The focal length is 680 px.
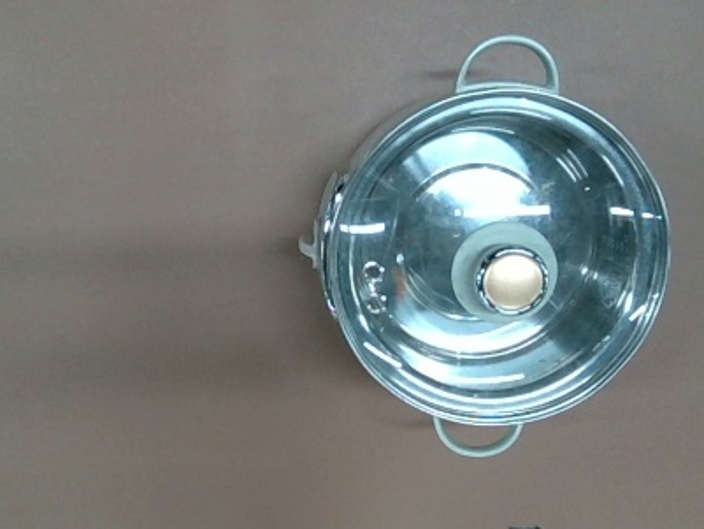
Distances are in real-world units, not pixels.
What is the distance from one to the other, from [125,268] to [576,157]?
399 millimetres

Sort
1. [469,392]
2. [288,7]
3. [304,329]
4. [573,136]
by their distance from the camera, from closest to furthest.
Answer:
[573,136]
[469,392]
[288,7]
[304,329]

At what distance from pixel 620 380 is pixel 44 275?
544mm

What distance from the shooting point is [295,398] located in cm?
64.1

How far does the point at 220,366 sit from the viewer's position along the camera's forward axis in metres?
0.637

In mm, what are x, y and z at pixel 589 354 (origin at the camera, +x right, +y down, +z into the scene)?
(181, 69, 515)

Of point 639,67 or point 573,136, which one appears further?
point 639,67

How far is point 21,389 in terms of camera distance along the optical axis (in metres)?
0.644

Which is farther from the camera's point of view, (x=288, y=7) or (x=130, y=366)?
(x=130, y=366)

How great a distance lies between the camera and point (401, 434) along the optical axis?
2.118 feet

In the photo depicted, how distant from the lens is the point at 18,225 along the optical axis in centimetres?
61.7

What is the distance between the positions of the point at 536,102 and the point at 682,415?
0.356 m

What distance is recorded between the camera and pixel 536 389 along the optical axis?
518mm

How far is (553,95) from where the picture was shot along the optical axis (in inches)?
18.18

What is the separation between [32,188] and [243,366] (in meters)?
0.247

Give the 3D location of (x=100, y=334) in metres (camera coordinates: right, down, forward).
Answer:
(-0.235, 0.066, 0.633)

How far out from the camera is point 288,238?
0.614 m

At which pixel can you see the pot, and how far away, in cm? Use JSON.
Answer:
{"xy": [499, 278], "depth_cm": 43.3}
